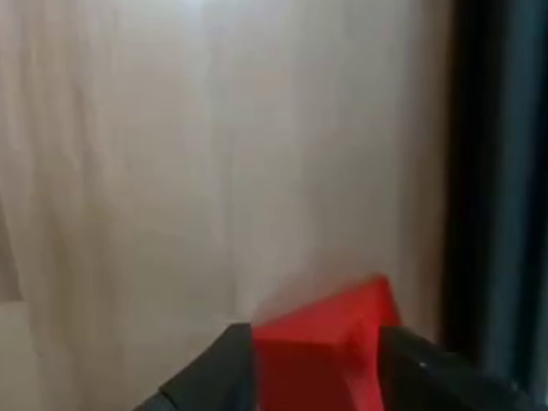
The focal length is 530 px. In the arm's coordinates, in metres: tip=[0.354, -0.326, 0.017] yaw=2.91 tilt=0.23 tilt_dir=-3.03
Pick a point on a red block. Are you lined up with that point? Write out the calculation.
Red block: at (312, 375)
Where the gripper would land: (321, 345)
Error right in the picture ≈ -0.001 m
Error up in the picture ≈ -0.008 m
Picture right, in the arm's axes = (cos(yaw), sin(yaw)) = (cos(2.91), sin(2.91)) = (-0.973, 0.230)
Picture up, in the arm's axes = (-sin(yaw), cos(yaw)) = (-0.230, -0.973)
Move = error right · picture right + error up · picture up = -0.001 · (-0.973, 0.230) + (-0.008) · (-0.230, -0.973) = (0.003, 0.008) m
New position = tip + move = (0.354, -0.326) + (0.003, 0.008) = (0.357, -0.318) m
Distance to move = √(0.003² + 0.008²) = 0.009 m
Lined up (within 0.02 m)? 0.009 < 0.02, so yes
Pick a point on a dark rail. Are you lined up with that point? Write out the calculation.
Dark rail: at (501, 206)
Where the gripper would land: (321, 345)
Error right in the picture ≈ 0.043 m
Error up in the picture ≈ 0.027 m
Picture right, in the arm's axes = (cos(yaw), sin(yaw)) = (cos(2.91), sin(2.91)) = (-0.973, 0.230)
Picture up, in the arm's axes = (-sin(yaw), cos(yaw)) = (-0.230, -0.973)
Move = error right · picture right + error up · picture up = 0.043 · (-0.973, 0.230) + 0.027 · (-0.230, -0.973) = (-0.048, -0.016) m
New position = tip + move = (0.354, -0.326) + (-0.048, -0.016) = (0.306, -0.342) m
Distance to move = √((-0.048)² + (-0.016)²) = 0.051 m
Lined up (within 0.02 m)? 0.051 ≥ 0.02, so no
